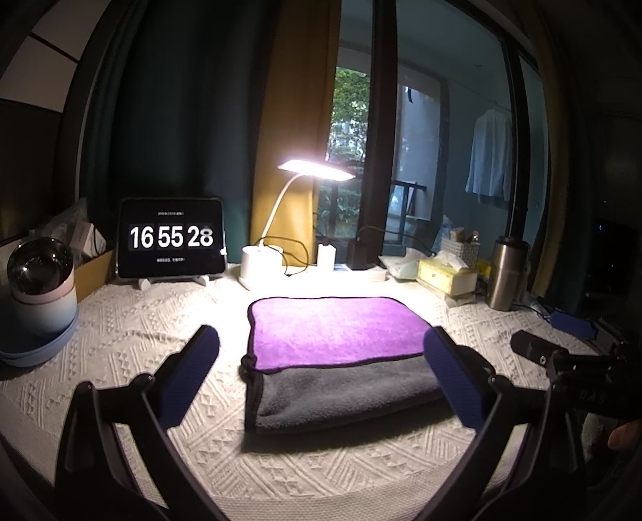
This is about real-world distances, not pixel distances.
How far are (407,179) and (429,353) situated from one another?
2831 millimetres

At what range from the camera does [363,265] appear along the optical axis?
23.36 inches

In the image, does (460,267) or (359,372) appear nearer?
(359,372)

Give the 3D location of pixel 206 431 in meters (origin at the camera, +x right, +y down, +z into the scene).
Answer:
(-0.100, 0.153, 0.162)

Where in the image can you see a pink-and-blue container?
(40, 289)

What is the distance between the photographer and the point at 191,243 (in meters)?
0.473

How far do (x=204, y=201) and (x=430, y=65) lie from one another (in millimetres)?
2635

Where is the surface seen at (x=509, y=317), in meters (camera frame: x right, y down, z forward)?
(0.414, 0.128, 0.407)

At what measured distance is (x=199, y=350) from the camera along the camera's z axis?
9.0 centimetres

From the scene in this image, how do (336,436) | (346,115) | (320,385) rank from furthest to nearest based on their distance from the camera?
1. (346,115)
2. (320,385)
3. (336,436)

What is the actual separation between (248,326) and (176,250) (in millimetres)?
248

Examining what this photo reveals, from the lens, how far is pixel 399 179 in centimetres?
268.7

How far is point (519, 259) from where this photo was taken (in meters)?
0.401

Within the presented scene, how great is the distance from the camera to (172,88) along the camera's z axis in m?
0.395

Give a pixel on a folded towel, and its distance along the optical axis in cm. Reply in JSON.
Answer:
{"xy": [341, 341], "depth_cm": 33.2}

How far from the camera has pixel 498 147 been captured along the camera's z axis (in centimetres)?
137.7

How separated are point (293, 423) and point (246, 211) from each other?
48.4 centimetres

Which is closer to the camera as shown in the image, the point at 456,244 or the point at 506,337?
the point at 506,337

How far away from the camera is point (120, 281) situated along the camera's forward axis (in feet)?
1.279
